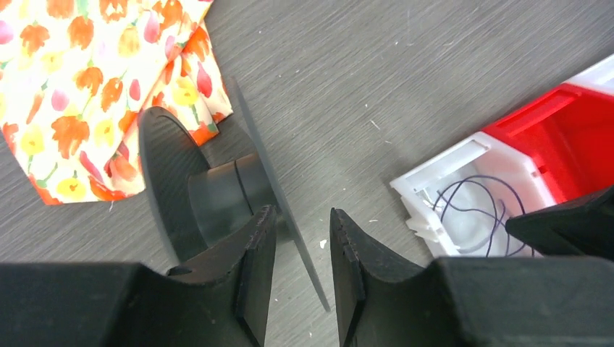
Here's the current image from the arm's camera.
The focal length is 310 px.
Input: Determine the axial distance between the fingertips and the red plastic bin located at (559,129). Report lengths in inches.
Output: In the pointing direction, the distance still to close between the jaws and the red plastic bin located at (559,129) is 8.3 inches.
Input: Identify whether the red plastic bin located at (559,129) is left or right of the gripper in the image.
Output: To bring the tool in line with the red plastic bin located at (559,129), nudge it right.
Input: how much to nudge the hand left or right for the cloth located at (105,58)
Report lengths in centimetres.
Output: The lateral shift required before the jaws line up with the cloth located at (105,58) is 20.7 centimetres left.
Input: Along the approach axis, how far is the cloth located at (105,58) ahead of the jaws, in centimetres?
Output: The forward distance from the fingertips along the approach axis to the cloth located at (105,58) is 21.8 centimetres.
